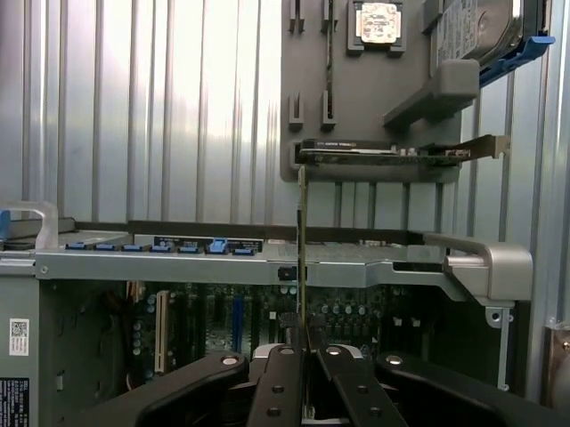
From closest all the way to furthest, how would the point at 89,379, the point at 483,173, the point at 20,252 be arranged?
1. the point at 20,252
2. the point at 89,379
3. the point at 483,173

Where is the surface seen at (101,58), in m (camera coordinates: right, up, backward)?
(-0.207, 0.181, -0.394)

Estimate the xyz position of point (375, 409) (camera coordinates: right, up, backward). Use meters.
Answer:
(0.020, -0.042, -0.075)

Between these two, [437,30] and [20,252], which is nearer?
[20,252]

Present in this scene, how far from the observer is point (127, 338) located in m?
0.373

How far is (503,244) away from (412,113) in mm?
151

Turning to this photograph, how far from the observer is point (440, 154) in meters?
0.366

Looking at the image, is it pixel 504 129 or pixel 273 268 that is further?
pixel 504 129

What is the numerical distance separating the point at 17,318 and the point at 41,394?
0.192 feet

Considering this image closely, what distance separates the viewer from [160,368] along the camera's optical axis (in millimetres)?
374

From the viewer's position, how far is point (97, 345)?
0.323 metres

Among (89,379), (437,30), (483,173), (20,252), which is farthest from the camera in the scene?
(483,173)

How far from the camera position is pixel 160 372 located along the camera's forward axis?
37.7 centimetres

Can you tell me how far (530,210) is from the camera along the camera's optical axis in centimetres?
41.5

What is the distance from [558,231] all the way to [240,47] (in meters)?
0.436

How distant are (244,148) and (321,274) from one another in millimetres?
213

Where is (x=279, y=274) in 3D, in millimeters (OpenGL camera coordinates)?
(-3, -38, -236)

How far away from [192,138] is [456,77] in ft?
0.889

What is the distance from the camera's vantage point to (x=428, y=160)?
34.2 cm

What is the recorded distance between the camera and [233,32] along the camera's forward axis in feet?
1.304

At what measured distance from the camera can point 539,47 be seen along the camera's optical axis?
0.802 ft

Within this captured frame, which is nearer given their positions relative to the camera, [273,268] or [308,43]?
[273,268]

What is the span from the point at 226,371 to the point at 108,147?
1.227 ft
